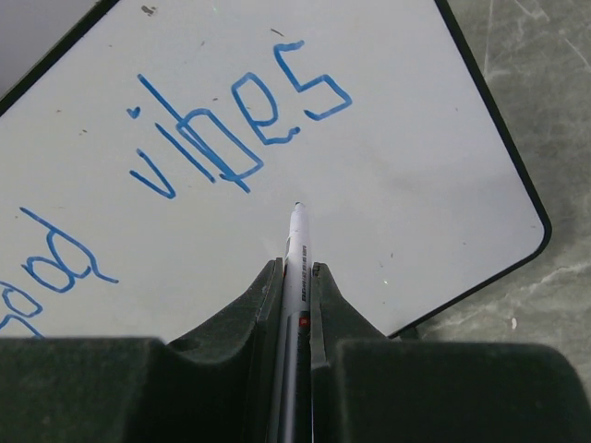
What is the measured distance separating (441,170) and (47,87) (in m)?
0.233

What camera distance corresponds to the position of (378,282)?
0.297m

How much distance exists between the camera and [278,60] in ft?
0.702

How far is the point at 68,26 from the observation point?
2.000ft

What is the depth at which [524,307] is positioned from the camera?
12.07 inches

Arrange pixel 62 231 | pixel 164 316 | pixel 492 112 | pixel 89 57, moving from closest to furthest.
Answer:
pixel 89 57, pixel 492 112, pixel 62 231, pixel 164 316

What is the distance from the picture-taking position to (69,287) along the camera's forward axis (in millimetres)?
281

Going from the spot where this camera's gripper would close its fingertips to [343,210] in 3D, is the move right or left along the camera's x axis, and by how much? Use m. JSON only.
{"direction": "right", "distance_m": 0.031}

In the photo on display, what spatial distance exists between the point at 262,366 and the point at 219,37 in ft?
0.591

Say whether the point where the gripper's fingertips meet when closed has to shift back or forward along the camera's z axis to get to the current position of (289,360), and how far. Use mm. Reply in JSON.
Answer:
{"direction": "back", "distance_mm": 53}

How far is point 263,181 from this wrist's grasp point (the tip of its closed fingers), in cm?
11.1

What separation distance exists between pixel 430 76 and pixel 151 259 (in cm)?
21.0

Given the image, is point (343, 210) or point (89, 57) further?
point (343, 210)

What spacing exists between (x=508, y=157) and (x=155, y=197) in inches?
8.89

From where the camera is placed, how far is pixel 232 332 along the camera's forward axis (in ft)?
0.270

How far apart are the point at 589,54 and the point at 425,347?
1.365 ft

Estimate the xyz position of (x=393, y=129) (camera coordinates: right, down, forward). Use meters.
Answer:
(0.059, -0.055, 0.237)

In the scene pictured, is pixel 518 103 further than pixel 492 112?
Yes

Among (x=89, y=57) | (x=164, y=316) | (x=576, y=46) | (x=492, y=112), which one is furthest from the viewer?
(x=576, y=46)

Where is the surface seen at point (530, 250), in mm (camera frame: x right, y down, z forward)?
(175, 22, 288)

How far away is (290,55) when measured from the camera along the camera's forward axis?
0.213 metres

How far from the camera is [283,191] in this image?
0.830 ft

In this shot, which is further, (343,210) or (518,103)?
(518,103)

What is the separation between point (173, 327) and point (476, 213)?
23.6 cm

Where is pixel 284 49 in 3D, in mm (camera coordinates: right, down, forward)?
(-5, -91, 212)

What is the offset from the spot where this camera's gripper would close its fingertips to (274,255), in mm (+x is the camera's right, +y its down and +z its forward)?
(-16, 5, 127)

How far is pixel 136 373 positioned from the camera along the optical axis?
0.035m
